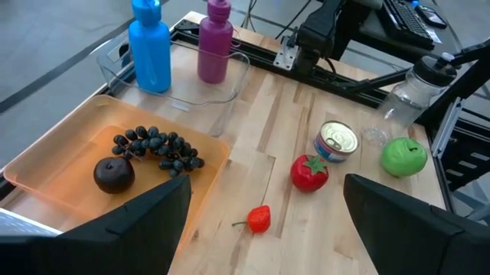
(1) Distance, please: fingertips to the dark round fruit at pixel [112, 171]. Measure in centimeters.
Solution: 33 centimeters.
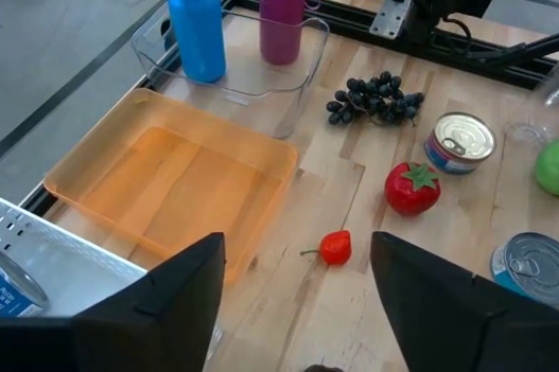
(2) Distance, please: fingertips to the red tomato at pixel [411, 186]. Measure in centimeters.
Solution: 34 centimeters.
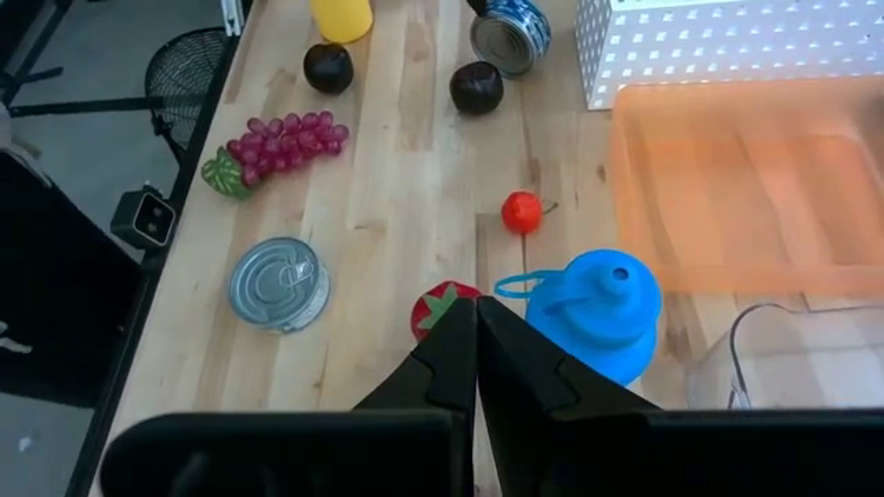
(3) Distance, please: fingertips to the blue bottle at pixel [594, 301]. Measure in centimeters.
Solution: 11 centimeters.
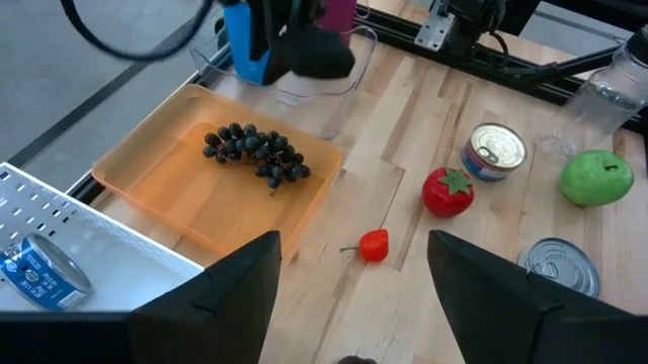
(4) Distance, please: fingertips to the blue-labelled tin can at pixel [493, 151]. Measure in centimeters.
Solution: 45 centimeters.
